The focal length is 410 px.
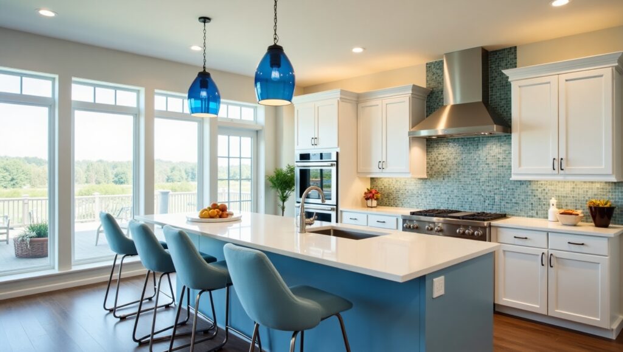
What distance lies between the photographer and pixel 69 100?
448 cm

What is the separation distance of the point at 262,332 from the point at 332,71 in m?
3.80

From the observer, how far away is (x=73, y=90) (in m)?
4.65

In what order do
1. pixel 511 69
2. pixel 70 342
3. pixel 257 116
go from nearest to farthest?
pixel 70 342 → pixel 511 69 → pixel 257 116

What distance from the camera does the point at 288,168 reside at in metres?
6.17

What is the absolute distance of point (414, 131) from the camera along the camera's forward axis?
186 inches

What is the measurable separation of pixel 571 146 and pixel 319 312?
119 inches

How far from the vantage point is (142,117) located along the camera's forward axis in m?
5.06

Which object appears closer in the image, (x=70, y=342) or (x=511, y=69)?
(x=70, y=342)

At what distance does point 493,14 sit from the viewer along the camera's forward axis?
11.5 ft

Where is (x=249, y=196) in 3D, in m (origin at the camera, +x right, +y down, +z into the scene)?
(-0.97, 0.32, 6.38)

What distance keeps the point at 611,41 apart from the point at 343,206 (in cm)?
323

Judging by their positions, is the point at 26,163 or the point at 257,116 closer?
the point at 26,163

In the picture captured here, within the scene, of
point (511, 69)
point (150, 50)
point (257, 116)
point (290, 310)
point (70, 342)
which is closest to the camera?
point (290, 310)

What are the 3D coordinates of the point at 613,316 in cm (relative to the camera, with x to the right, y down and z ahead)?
(248, 116, 333)

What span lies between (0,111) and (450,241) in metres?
4.55

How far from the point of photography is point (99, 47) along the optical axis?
15.3ft

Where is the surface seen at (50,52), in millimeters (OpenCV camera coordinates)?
(-2794, -1321, 4336)

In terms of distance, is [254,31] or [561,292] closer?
[561,292]

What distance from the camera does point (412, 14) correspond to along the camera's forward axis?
3580 millimetres

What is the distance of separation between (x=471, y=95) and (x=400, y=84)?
112cm

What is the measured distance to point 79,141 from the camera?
15.6 ft

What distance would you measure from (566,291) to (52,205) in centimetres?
518
